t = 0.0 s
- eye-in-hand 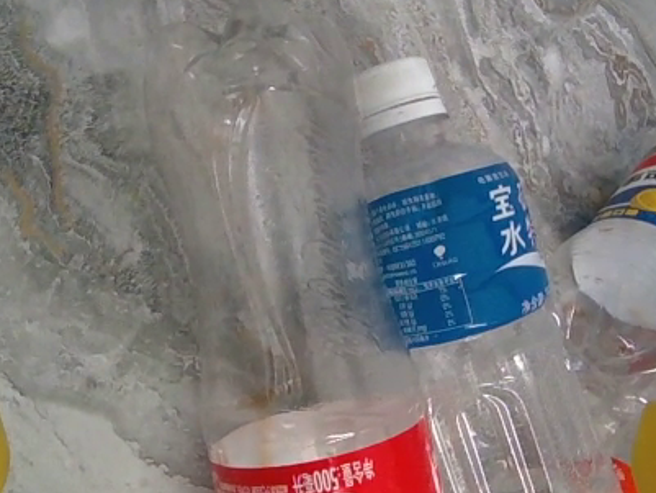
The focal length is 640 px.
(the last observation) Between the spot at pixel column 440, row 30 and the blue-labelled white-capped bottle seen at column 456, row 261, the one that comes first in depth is the blue-labelled white-capped bottle seen at column 456, row 261.
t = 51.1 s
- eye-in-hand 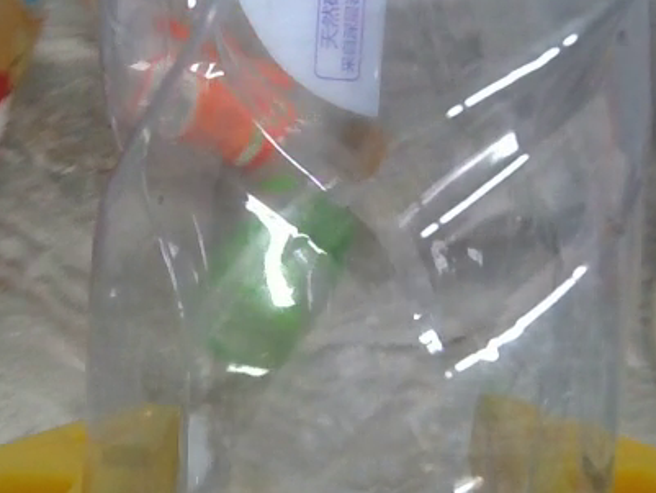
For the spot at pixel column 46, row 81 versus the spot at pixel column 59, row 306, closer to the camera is the spot at pixel column 59, row 306.
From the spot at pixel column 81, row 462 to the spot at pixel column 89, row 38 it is 33.2 centimetres.
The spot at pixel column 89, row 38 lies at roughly 35.3 centimetres from the camera.
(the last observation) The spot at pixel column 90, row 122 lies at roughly 33.0 centimetres from the camera.
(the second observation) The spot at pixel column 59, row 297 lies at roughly 28.5 centimetres from the camera.
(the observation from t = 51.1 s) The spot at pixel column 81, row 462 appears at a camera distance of 7.2 centimetres.
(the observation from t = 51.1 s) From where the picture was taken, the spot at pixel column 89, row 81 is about 34.0 centimetres away.
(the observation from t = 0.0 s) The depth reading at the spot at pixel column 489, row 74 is 29.6 centimetres.
